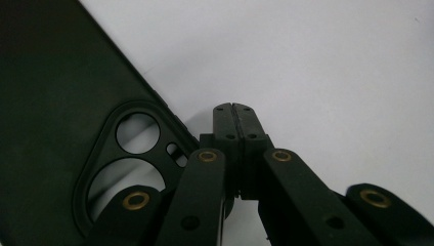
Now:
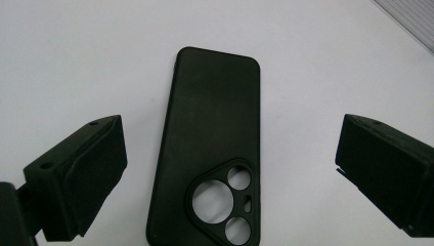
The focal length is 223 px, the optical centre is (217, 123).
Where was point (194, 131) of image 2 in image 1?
out of view
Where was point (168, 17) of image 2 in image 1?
out of view
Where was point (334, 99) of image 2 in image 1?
[254, 40]
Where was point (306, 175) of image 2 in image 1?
hidden
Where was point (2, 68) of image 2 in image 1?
out of view
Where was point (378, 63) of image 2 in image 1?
out of view
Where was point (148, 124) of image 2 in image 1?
out of view
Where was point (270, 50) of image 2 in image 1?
out of view
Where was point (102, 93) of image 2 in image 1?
out of view
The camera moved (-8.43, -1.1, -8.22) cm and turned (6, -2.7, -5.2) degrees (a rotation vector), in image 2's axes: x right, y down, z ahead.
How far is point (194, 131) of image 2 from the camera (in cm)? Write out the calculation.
Match in image 1: out of view, so can't triangulate
Depth ≈ 17.5 cm
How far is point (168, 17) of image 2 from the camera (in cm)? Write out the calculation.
Match in image 1: out of view, so can't triangulate
Depth ≈ 22.5 cm
